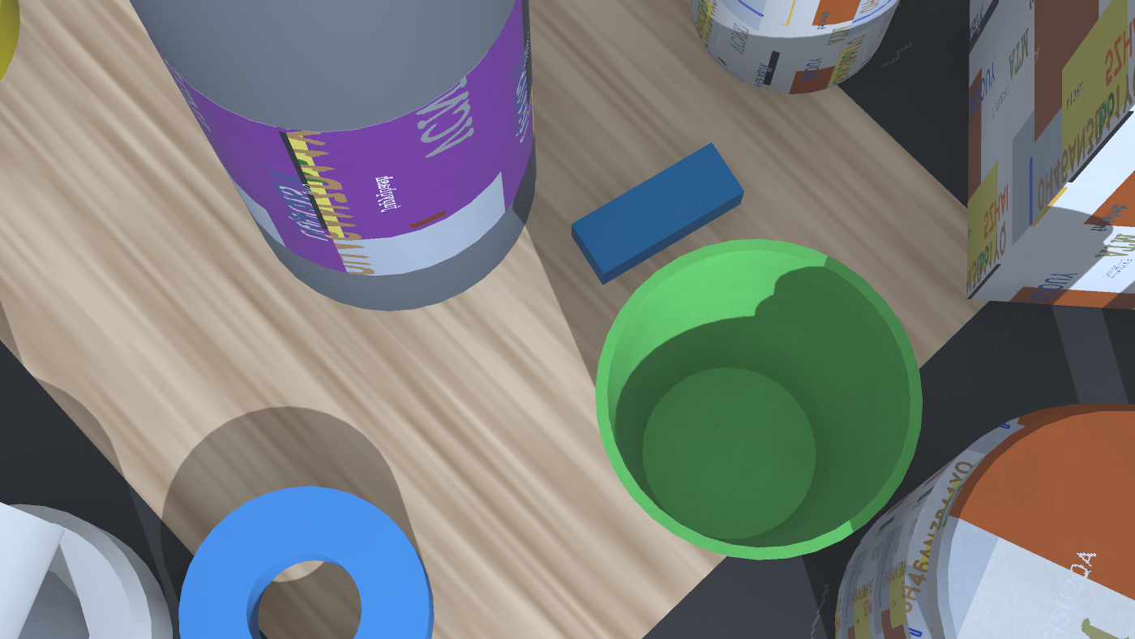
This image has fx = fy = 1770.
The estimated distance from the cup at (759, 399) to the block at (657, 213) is 0.063 m.
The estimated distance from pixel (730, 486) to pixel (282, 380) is 0.136 m.
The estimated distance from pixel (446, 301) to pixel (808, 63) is 0.129 m.
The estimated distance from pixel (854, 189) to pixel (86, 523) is 0.246 m.
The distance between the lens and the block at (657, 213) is 0.526 m.
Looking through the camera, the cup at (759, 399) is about 0.521 m away.
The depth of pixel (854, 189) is 0.541 m.
